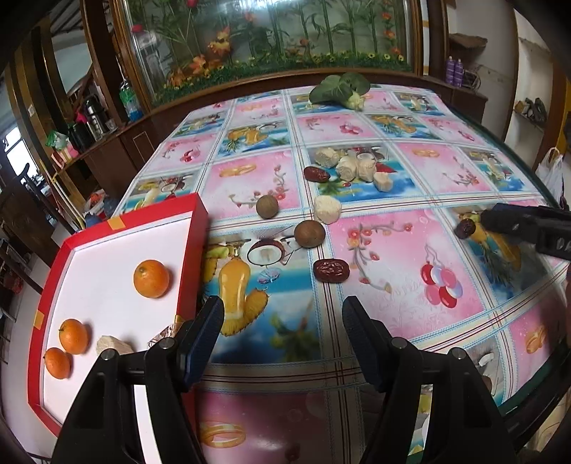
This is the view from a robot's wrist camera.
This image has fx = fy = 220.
In this image, is the dark wrinkled date at 330,271 narrower than 3 cm? Answer yes or no.
yes
The dark wrinkled date at 330,271 length (cm)? Digits only.
2.8
What's the z-distance of the red-rimmed tray from the camera (cm)? Digits only.
17.0
